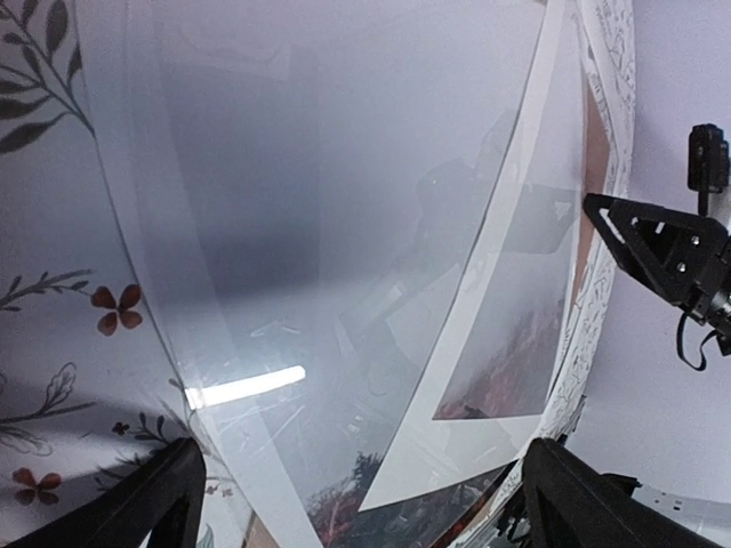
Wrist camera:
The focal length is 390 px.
Between the surface at (592,207) and the surface at (118,379), the more distant from the lens is the surface at (592,207).
Seen from the camera, of the surface at (486,244) and the surface at (635,215) the further one is the surface at (635,215).
Of the two, the surface at (569,198) and the surface at (394,515), the one nearest the camera is the surface at (394,515).
The distance of the surface at (394,515) from the surface at (486,244) is about 6 inches.
A string stretched from the surface at (635,215) to the surface at (118,379) would measure 11 inches.
